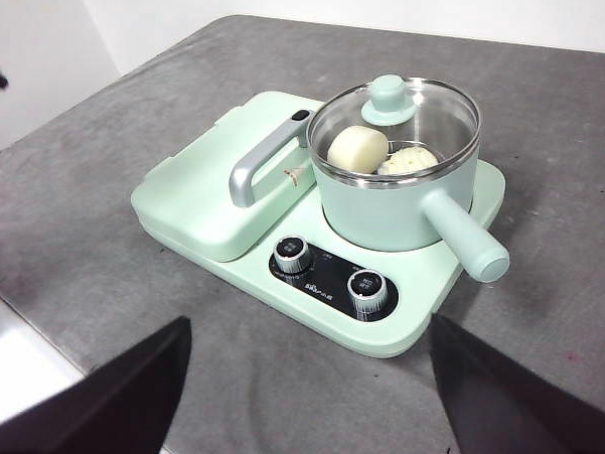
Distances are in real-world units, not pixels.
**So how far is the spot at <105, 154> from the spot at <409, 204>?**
56.5 cm

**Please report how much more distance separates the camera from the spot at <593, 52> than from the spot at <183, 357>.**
57.5 cm

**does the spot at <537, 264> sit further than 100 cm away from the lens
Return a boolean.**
false

